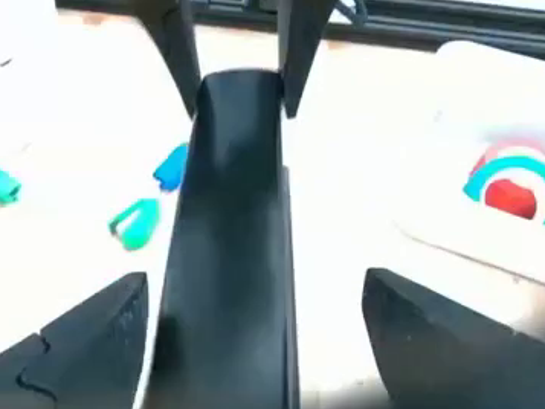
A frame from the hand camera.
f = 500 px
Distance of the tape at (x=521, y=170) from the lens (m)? about 0.333 m
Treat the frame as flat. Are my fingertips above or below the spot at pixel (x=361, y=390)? above
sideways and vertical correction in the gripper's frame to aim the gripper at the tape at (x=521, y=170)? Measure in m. right: 0.202 m, down: 0.039 m
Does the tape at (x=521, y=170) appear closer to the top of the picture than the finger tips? yes
